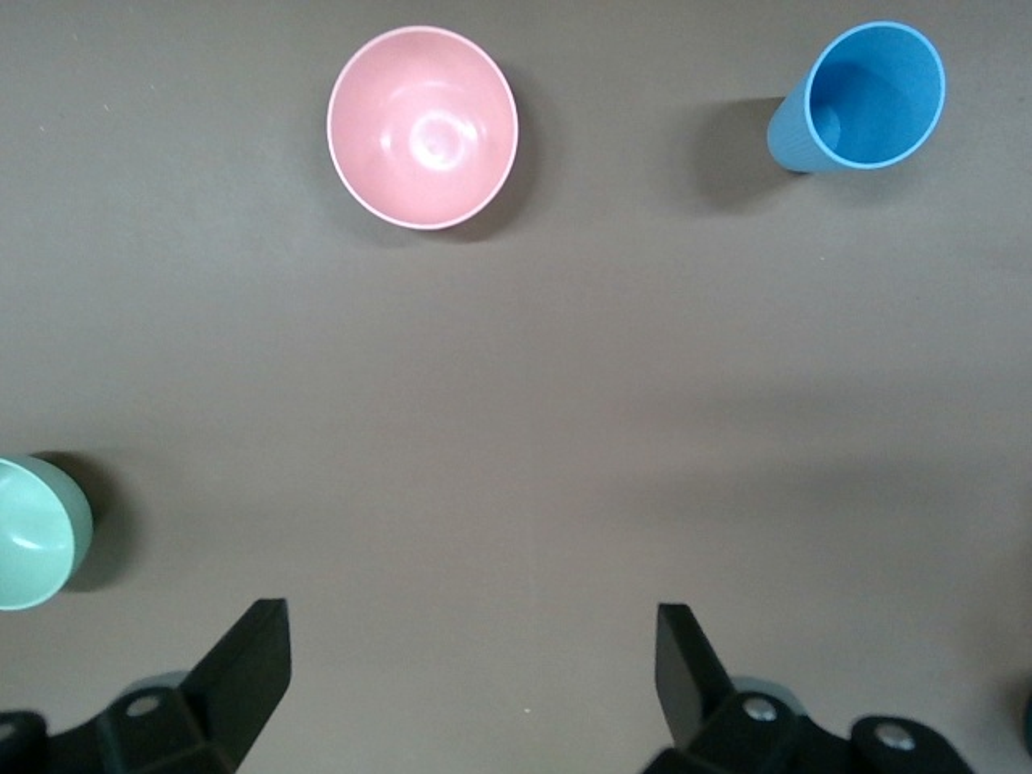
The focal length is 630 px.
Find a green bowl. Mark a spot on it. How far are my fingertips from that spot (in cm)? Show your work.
Where the fingertips would meet: at (478, 616), depth ≈ 16.4 cm
Green bowl: at (33, 534), depth ≈ 55.2 cm
Ahead = object depth − fingertip depth = 55.2 − 16.4 = 38.8 cm
Right of the fingertips ≈ -42.4 cm
Down from the fingertips ≈ 7.0 cm
Total distance = √(ahead² + right² + down²) = √(38.8² + (-42.4)² + 7.0²) = 57.9 cm
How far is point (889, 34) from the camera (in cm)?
37.2
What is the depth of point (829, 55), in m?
0.387
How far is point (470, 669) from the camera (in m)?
0.568
